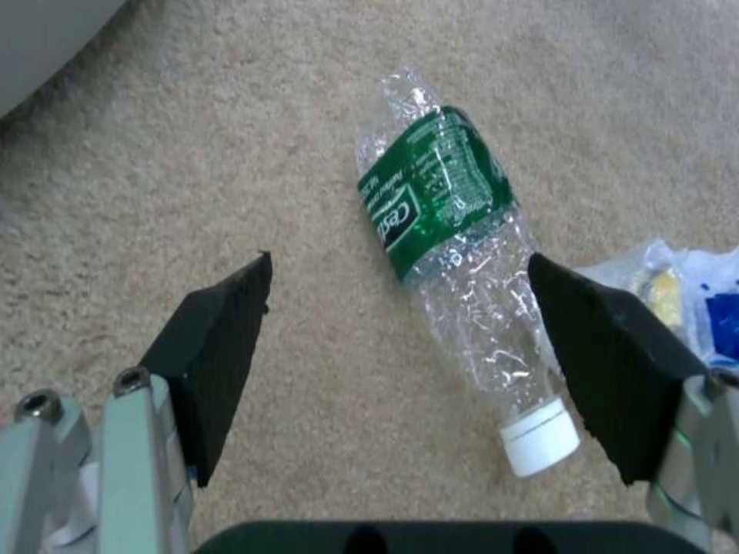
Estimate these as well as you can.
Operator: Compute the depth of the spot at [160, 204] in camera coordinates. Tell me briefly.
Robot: Close to 20.7 cm.
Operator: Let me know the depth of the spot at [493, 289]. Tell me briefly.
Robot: 19.4 cm or so.
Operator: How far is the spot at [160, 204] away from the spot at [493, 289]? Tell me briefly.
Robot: About 18.4 cm, straight-line.
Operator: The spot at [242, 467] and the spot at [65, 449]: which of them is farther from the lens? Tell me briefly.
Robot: My answer is the spot at [242, 467].
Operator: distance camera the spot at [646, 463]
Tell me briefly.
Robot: About 8.3 cm.
